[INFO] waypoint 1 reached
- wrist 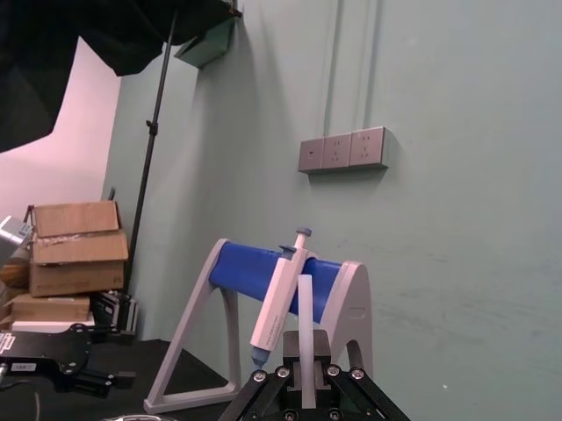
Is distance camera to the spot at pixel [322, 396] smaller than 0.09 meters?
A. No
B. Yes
A.
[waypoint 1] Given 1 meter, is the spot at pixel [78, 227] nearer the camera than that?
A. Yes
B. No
B.
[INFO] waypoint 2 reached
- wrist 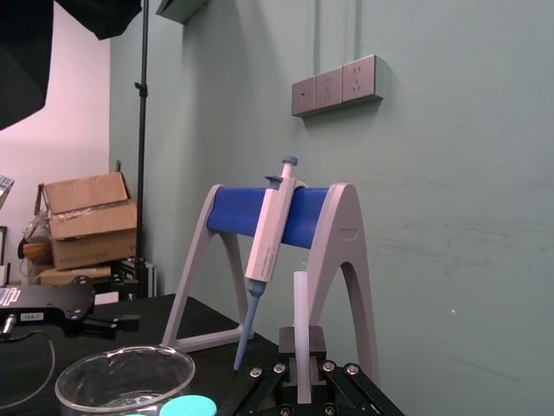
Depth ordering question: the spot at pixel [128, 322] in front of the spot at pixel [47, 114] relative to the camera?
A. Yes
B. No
A.
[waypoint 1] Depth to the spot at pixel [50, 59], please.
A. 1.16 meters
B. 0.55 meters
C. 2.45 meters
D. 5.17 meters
A.
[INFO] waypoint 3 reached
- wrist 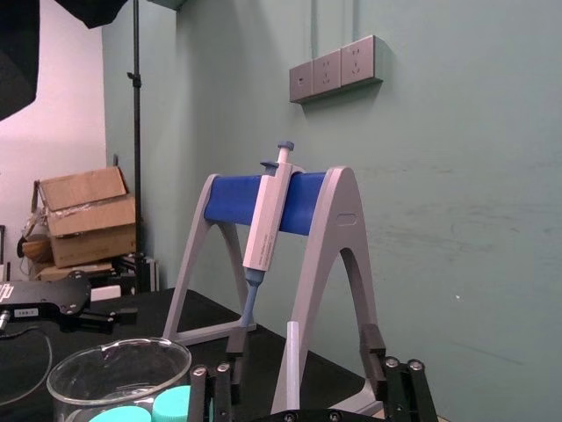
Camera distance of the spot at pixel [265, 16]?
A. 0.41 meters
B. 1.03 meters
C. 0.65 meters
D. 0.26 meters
B.
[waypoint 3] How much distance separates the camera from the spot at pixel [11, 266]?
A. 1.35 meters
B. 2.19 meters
B.
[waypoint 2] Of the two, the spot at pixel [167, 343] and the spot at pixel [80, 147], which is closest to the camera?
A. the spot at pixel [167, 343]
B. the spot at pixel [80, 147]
A.
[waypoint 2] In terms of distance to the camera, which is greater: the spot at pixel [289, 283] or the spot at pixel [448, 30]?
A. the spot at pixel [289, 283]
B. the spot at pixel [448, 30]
A.
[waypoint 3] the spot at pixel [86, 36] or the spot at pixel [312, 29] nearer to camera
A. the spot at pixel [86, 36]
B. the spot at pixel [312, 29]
B.
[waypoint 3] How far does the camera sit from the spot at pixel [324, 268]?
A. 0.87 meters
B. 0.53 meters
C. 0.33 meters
C.
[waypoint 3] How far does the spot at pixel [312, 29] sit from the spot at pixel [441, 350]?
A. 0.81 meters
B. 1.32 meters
A.
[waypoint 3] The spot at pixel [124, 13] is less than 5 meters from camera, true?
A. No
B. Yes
B.
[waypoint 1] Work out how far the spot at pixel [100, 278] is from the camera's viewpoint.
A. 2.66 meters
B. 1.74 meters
B.
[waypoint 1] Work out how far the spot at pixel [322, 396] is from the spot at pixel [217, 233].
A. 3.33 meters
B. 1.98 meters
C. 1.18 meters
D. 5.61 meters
C.
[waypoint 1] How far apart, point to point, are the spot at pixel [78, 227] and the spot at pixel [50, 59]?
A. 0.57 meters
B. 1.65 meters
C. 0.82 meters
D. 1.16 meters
C.
